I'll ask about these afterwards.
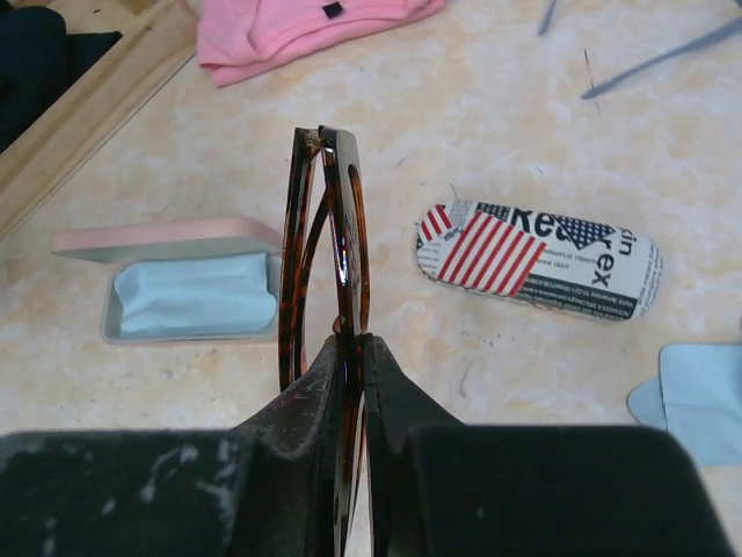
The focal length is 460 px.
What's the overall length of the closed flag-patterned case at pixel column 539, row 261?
Maybe 15.9 centimetres.

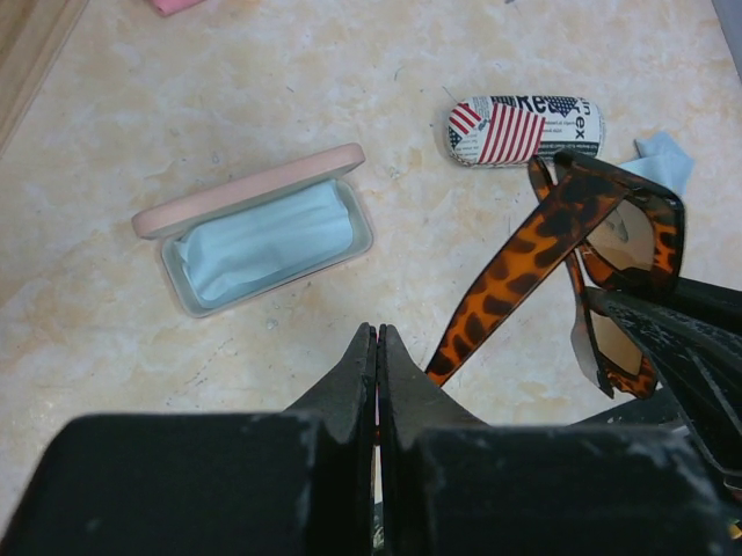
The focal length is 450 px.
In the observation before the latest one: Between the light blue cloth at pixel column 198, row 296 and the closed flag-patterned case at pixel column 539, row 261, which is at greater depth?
I'd go with the light blue cloth.

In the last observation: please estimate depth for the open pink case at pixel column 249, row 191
I'd say 29.5 centimetres.

